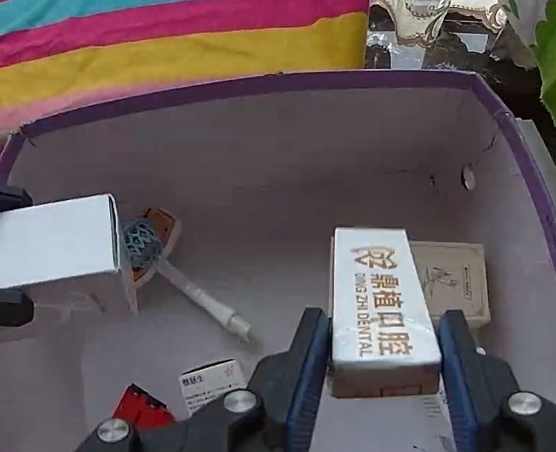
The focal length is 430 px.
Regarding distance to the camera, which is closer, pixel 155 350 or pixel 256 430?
pixel 256 430

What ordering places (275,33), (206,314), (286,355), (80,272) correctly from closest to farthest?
(286,355) < (80,272) < (275,33) < (206,314)

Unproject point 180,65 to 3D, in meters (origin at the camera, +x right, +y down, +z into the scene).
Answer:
(-0.065, -0.098, 0.256)

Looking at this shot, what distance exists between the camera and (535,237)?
199mm

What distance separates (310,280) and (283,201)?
0.064m

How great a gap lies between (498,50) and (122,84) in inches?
38.28

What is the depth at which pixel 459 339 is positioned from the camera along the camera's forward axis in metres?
0.096

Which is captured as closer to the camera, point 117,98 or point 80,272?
point 80,272

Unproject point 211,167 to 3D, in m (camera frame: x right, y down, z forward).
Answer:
(-0.047, -0.040, 0.301)

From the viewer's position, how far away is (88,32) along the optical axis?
281 mm

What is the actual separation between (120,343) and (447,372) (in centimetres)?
25.3

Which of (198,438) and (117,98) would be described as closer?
(198,438)

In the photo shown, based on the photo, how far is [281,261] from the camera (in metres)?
0.306

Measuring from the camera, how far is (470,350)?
90 mm

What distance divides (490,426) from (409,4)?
86.9cm

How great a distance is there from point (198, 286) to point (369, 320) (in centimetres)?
20.3

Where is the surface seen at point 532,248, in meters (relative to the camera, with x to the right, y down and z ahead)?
(0.135, 0.013, 0.203)

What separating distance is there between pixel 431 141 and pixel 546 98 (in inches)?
3.99

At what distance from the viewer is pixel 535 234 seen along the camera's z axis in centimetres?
20.1

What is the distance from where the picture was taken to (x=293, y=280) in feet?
0.982

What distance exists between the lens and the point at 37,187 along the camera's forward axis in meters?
0.257

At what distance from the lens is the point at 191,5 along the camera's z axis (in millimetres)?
283

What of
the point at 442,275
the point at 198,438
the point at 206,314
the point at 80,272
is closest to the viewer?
the point at 198,438
